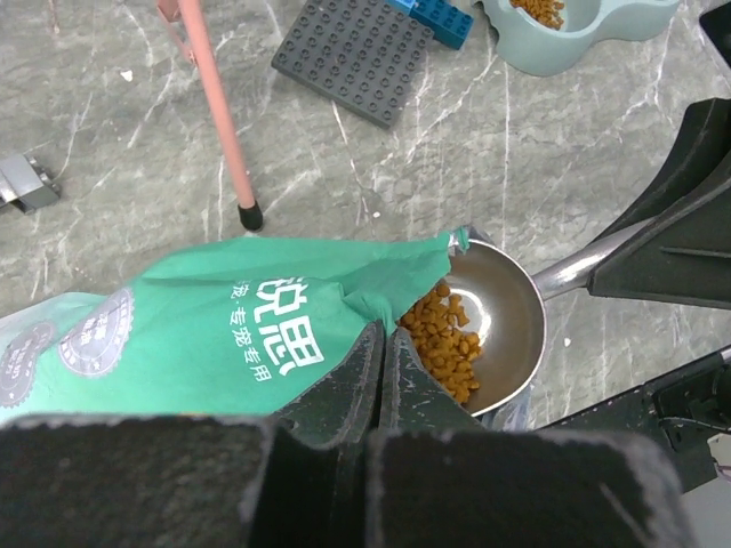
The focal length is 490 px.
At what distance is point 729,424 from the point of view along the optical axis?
51.3 cm

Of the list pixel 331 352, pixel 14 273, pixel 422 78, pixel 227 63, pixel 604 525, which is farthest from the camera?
pixel 422 78

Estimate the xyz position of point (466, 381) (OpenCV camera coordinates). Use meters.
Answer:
(0.049, 0.052, 0.234)

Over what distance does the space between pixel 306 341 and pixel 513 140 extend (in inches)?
17.70

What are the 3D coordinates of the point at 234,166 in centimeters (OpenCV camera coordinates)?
(-10.4, -8.7, 40.8)

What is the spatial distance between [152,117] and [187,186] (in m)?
0.072

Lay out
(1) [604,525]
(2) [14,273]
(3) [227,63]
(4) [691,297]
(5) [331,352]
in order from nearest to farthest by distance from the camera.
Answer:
(1) [604,525], (5) [331,352], (4) [691,297], (2) [14,273], (3) [227,63]

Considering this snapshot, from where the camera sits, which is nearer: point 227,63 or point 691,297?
point 691,297

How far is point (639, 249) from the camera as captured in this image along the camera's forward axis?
208 mm

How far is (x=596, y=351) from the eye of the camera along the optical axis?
0.518 meters

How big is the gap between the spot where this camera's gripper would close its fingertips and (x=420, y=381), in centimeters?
5.2

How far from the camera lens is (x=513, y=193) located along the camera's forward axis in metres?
0.531

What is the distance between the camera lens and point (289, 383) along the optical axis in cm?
17.9

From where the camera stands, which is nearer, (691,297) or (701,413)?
(691,297)

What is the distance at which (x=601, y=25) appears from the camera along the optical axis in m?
0.546

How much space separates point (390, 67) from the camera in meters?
0.503

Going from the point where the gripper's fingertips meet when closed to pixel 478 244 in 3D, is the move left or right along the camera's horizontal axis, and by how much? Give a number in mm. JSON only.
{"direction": "right", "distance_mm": 45}

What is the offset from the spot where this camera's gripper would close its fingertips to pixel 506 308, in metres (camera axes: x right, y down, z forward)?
(0.063, -0.001, 0.093)

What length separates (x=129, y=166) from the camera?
0.453 meters

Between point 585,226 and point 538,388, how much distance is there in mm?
194

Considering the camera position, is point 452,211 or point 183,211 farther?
point 452,211

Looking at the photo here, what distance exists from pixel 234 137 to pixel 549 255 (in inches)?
13.50

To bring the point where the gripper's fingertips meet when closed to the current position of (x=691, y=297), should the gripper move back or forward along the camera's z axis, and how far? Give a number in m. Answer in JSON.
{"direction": "forward", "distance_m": 0.059}

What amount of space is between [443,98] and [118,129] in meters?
0.320

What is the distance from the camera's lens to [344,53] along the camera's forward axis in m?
0.495

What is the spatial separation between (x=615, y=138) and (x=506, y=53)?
6.67 inches

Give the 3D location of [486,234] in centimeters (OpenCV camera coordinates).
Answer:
(12.9, -4.2, 51.5)
